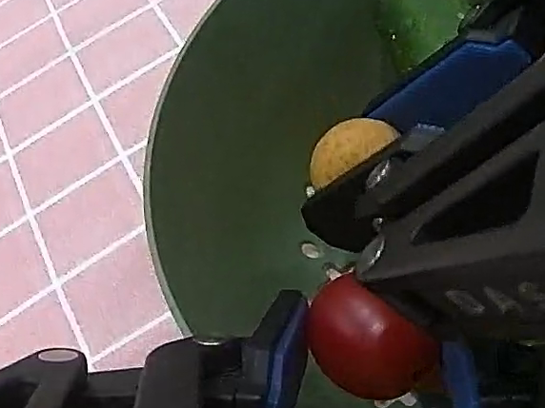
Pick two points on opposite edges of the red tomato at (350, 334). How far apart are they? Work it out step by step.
True size: about 2.5 cm
Edge pixels: (311, 303), (415, 386)
Size in pixels = sqrt((415 - 311)^2 + (386 - 303)^2) = 133 px
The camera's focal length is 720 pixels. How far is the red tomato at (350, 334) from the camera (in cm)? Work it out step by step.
Distance = focal length * true size / size in pixels = 720 * 2.5 / 133 = 13.5 cm
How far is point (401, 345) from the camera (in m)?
0.125
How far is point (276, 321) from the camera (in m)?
0.124
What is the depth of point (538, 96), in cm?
9.7
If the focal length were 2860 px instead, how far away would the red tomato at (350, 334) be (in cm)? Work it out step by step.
Distance = focal length * true size / size in pixels = 2860 * 2.5 / 133 = 53.8 cm
